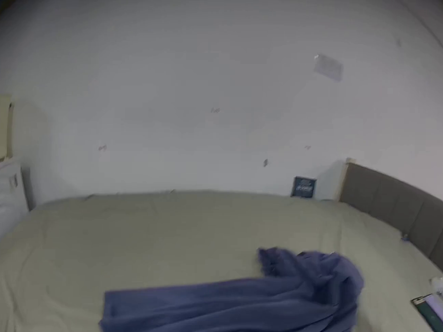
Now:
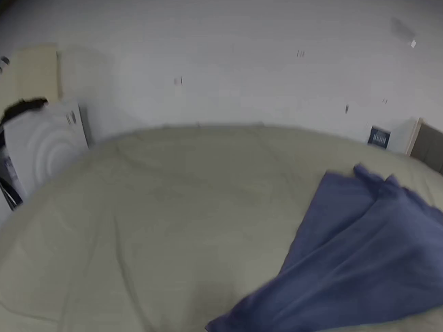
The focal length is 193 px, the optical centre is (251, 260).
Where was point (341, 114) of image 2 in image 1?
[260, 168]
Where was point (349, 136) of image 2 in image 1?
[269, 192]
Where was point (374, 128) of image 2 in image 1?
[298, 178]
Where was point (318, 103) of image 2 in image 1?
[234, 161]
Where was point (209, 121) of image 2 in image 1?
[130, 188]
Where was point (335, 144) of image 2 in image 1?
[238, 209]
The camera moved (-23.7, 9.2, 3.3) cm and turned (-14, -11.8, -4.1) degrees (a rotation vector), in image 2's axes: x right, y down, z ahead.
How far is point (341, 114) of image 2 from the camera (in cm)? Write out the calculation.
Match in image 1: (260, 168)
Lens distortion: too large to triangulate
Estimated depth ~ 88.2 cm
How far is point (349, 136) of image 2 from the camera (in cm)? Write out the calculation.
Match in image 1: (269, 192)
Lens distortion: too large to triangulate
Estimated depth ~ 98.9 cm
